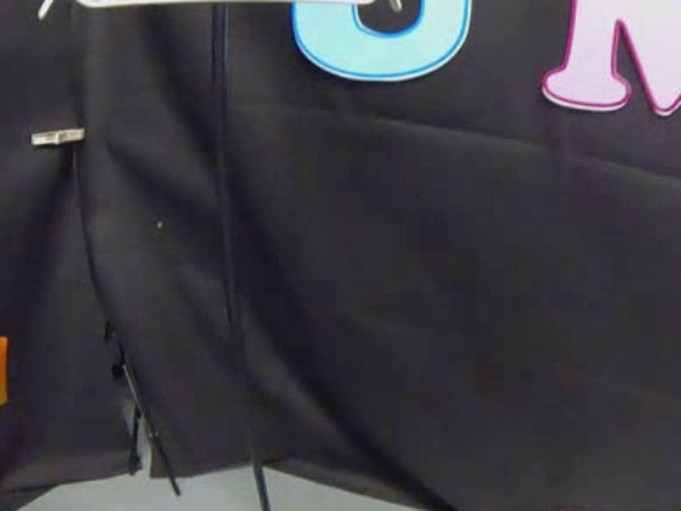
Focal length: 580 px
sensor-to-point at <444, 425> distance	91.0 cm
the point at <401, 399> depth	93.3 cm
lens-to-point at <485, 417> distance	86.4 cm
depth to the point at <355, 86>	77.1 cm
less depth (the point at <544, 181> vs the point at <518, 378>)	the point at <544, 181>
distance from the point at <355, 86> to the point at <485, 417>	62.4 cm
